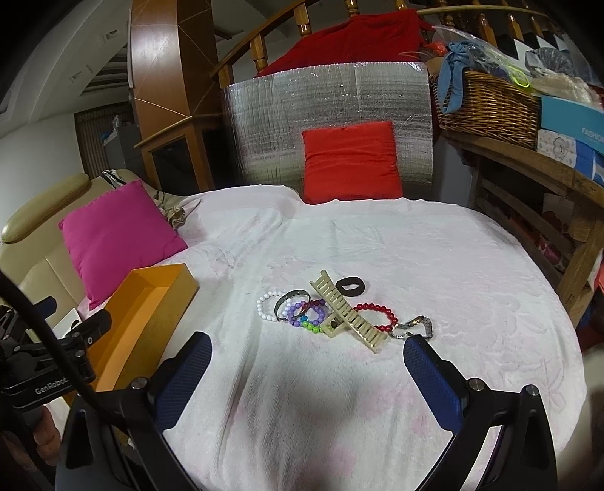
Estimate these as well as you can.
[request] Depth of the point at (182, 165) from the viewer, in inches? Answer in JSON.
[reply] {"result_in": 37.9}
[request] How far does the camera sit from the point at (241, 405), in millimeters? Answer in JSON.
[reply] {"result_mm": 245}
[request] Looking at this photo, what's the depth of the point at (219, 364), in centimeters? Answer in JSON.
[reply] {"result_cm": 30.1}
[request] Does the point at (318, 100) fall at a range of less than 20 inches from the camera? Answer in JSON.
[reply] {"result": false}
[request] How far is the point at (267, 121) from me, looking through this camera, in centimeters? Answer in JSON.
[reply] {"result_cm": 95.9}
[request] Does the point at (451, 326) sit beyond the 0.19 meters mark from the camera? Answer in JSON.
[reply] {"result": true}
